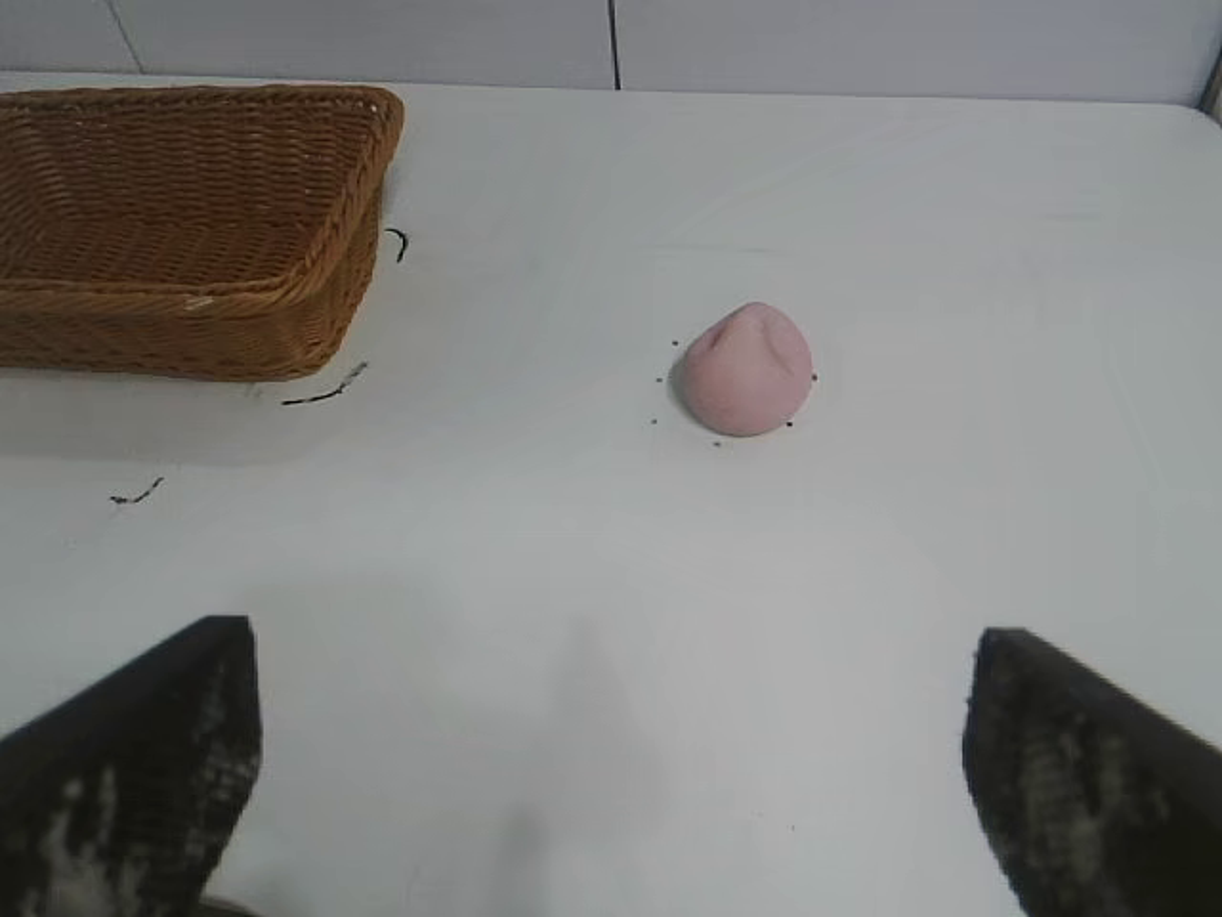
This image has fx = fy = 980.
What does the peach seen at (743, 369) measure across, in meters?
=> Close to 0.066 m.
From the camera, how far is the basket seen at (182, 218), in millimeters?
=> Looks like 613 mm.
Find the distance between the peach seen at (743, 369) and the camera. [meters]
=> Approximately 0.454 m.
